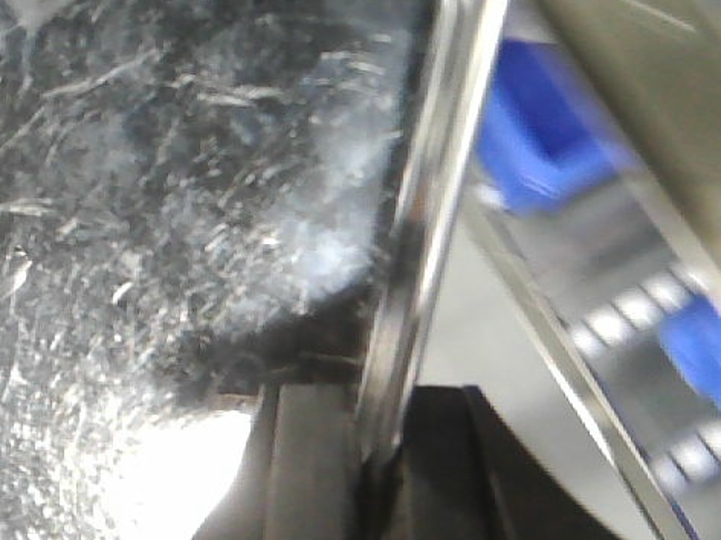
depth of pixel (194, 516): 14 cm.
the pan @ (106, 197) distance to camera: 14 cm.
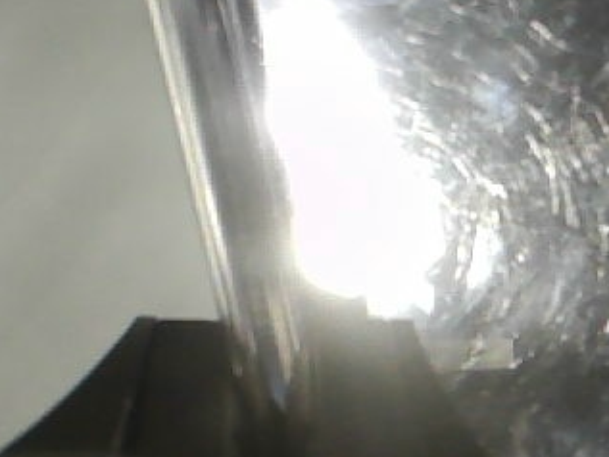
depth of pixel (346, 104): 15 cm.
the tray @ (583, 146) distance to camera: 17 cm.
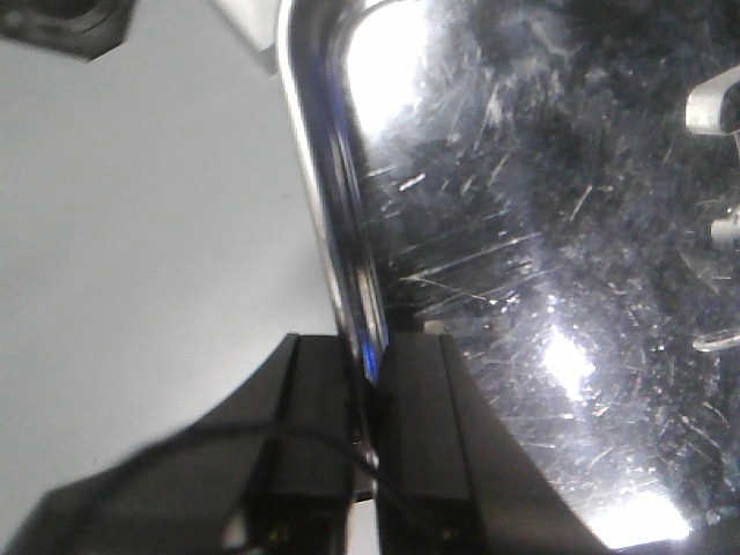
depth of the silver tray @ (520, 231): 15 cm.
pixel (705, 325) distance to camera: 15 cm.
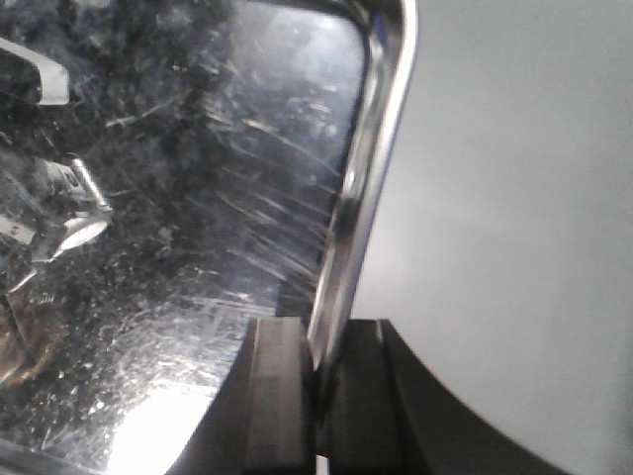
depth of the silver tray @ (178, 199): 16 cm.
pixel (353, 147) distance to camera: 15 cm.
